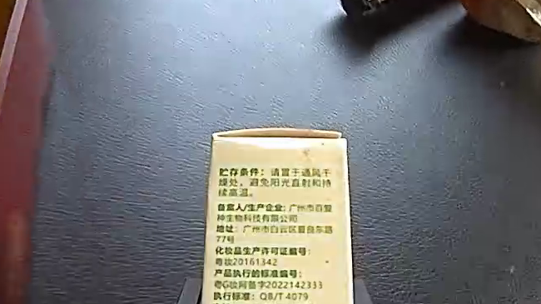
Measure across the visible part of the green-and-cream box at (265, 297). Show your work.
True size ≈ 3.0 cm
Endpoints: (201, 297), (352, 297)
Apparent size = 352 - 201 = 151 px
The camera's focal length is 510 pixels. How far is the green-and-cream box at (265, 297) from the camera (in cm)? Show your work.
Distance from the camera = focal length · true size / apparent size = 510 · 3.0 / 151 = 10.1 cm
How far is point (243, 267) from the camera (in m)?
0.100
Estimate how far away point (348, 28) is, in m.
0.282
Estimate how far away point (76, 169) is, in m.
0.212
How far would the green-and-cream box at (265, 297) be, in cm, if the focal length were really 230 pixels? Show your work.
Distance from the camera = focal length · true size / apparent size = 230 · 3.0 / 151 = 4.6 cm
